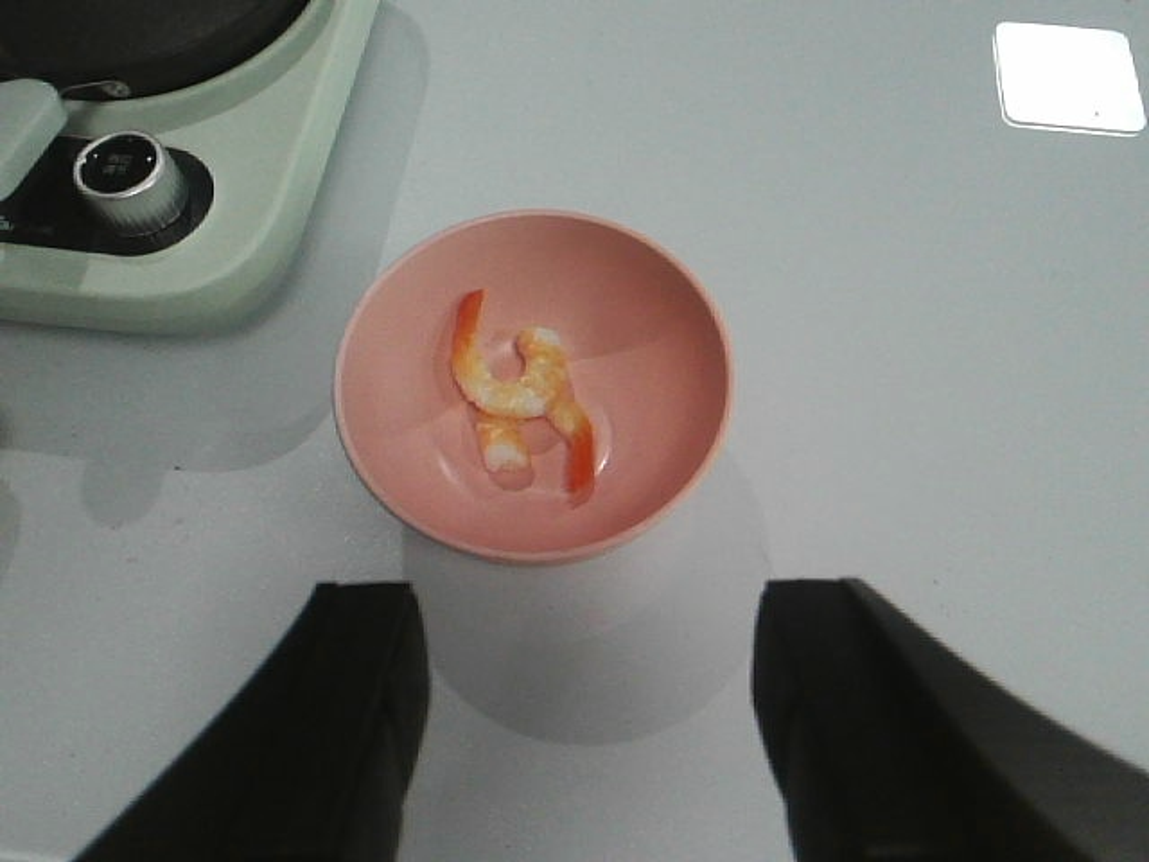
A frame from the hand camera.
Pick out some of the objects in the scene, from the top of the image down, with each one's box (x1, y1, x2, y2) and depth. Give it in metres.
1. pink bowl: [334, 210, 731, 562], 0.337 m
2. shrimp: [451, 291, 594, 494], 0.338 m

